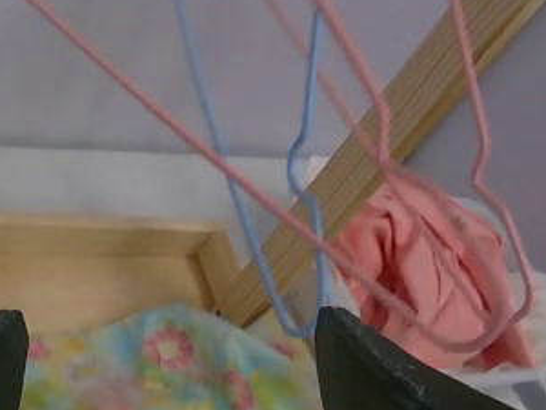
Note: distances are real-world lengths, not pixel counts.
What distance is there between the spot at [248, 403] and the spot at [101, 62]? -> It's about 0.386 m.
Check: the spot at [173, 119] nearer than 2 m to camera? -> Yes
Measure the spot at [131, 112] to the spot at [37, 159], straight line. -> Approximately 0.127 m.
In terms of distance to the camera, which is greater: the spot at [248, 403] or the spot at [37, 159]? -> The spot at [37, 159].
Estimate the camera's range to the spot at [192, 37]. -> The camera is 0.803 m from the spot at [192, 37].
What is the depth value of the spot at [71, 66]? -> Maybe 0.763 m.
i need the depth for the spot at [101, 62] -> Approximately 0.756 m.
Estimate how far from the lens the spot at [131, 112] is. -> Maybe 0.857 m.
